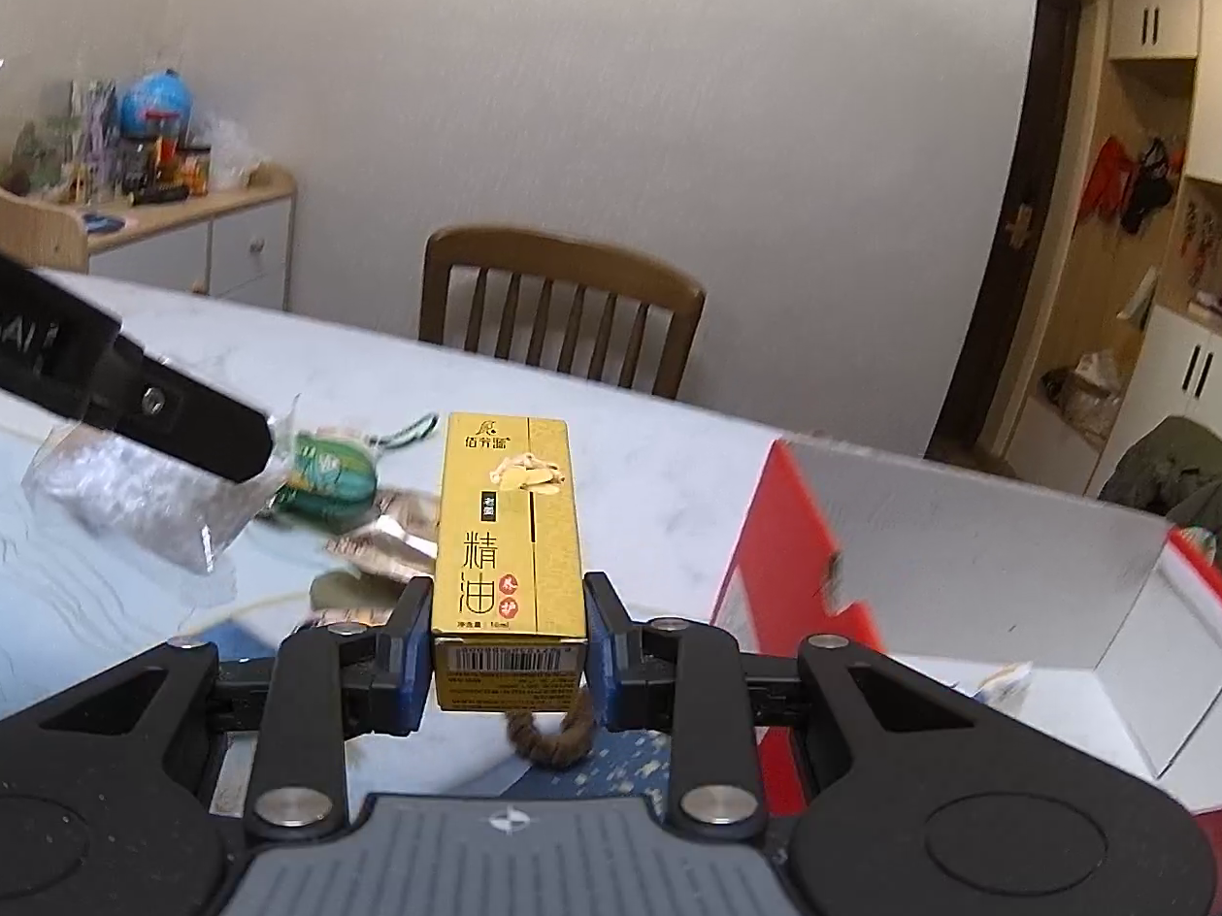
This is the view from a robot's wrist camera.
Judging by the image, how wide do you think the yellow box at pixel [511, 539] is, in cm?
about 2.8cm
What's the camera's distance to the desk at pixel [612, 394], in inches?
about 23.9in
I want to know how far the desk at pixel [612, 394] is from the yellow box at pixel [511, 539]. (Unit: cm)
about 47.9cm
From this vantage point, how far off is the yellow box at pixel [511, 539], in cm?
about 14.0cm
